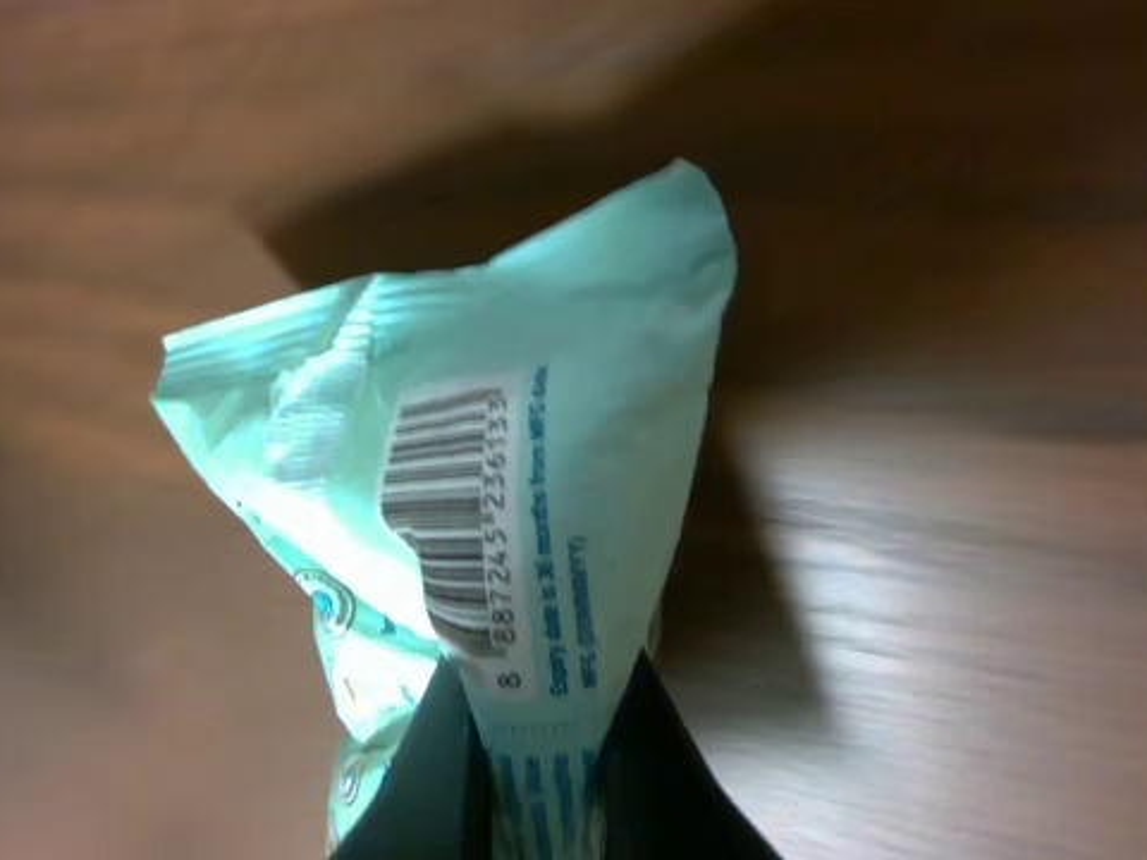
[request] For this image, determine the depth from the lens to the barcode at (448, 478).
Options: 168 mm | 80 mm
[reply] 80 mm
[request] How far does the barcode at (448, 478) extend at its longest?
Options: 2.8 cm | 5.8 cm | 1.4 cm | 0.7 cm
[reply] 2.8 cm
